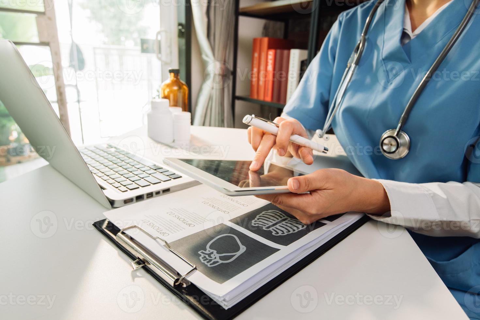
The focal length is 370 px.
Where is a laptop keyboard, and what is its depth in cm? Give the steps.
Location: (124, 167)
Edges: (78, 150), (181, 177)
Size in pixels = √((181 − 78)² + (177 − 150)²) = 106 px
Real size ≈ 18.1 cm
Depth = focal length × real size ÷ size in pixels = 370 × 18.1 ÷ 106 = 63.2 cm
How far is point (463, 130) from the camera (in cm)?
58.7
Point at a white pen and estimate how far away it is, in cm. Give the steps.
Location: (274, 131)
Edges: (245, 116), (327, 151)
Size in pixels = √((327 − 245)² + (151 − 116)²) = 89 px
Real size ≈ 14.4 cm
Depth = focal length × real size ÷ size in pixels = 370 × 14.4 ÷ 89 = 59.9 cm
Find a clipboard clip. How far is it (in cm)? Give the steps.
Location: (153, 258)
Edges: (118, 233), (189, 282)
Size in pixels = √((189 − 118)² + (282 − 233)²) = 86 px
Real size ≈ 9.4 cm
Depth = focal length × real size ÷ size in pixels = 370 × 9.4 ÷ 86 = 40.4 cm
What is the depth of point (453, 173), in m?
0.60
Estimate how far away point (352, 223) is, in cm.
50.4
